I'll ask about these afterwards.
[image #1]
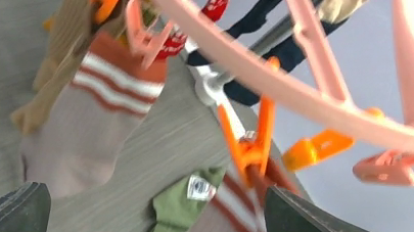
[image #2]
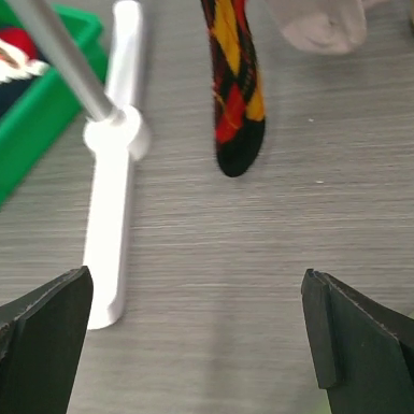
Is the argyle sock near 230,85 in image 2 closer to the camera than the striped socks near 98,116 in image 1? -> yes
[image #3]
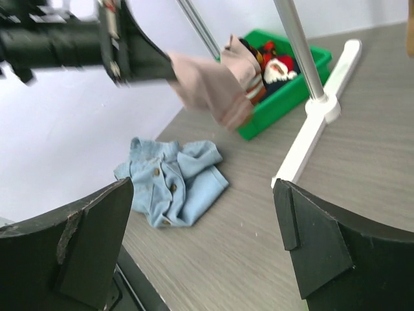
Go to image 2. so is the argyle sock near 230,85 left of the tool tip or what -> no
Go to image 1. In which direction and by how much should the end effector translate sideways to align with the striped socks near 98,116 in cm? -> 5.3 cm left
